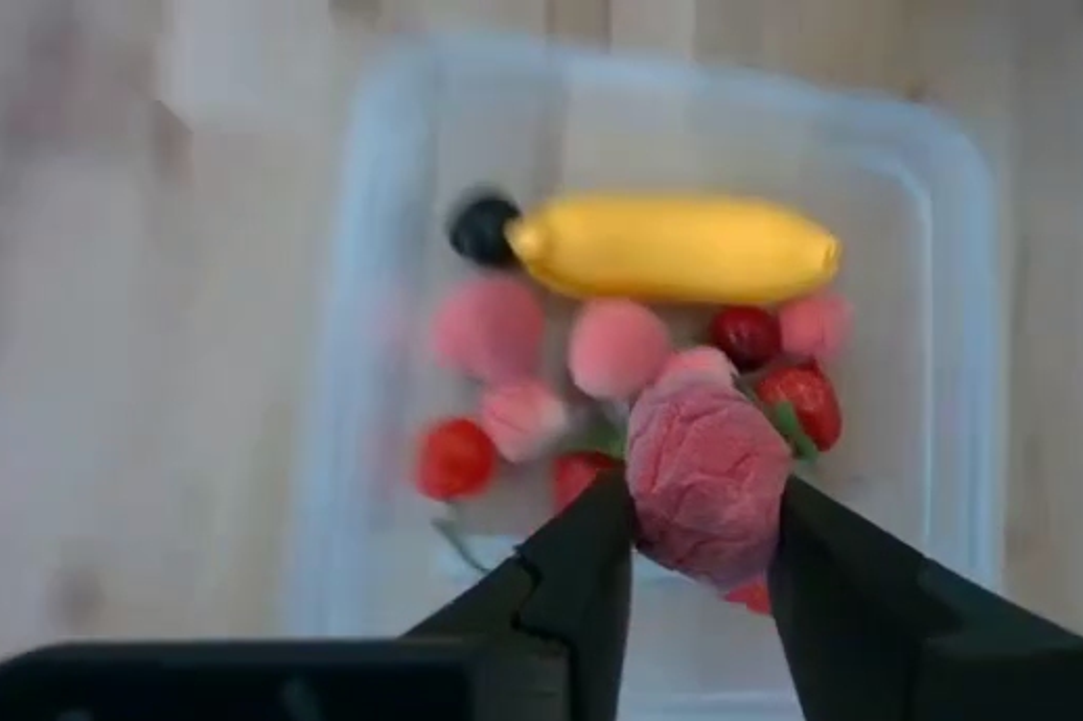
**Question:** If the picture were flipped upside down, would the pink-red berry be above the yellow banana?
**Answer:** yes

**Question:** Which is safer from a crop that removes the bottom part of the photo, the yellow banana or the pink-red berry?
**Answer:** the yellow banana

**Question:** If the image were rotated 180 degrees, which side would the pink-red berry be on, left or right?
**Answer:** left

